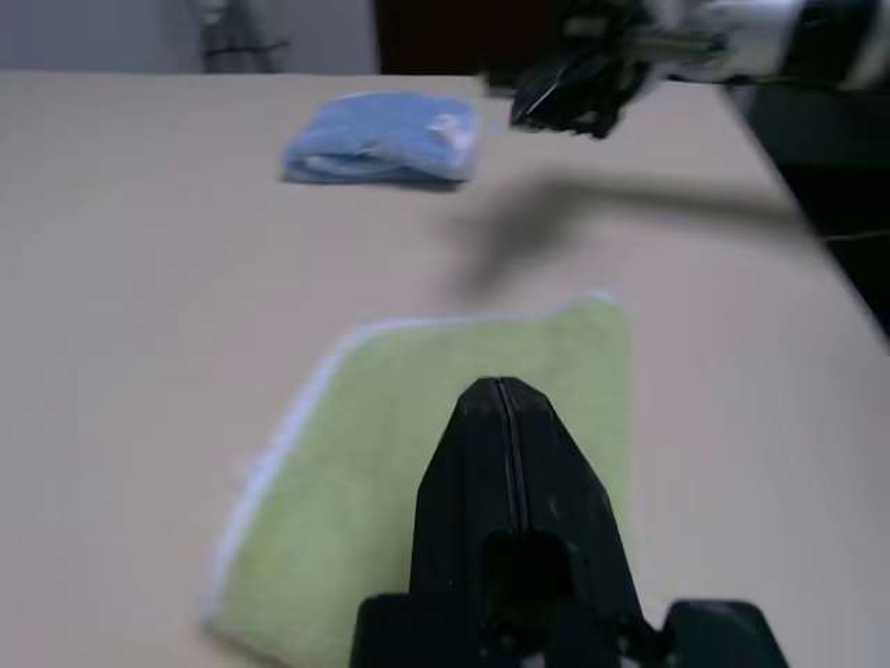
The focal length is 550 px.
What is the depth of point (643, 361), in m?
0.260
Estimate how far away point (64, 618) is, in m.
0.169
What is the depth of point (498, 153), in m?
0.423
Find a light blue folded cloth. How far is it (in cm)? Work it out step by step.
Position in the image: (383, 137)
Endpoints: (296, 136), (477, 142)
Span in the image = sqrt((477 - 296)^2 + (142 - 136)^2) = 181 px
Physical span ≈ 12.5 cm
Distance from the camera = focal length * physical span / span in the image = 550 * 12.5 / 181 = 38.0 cm
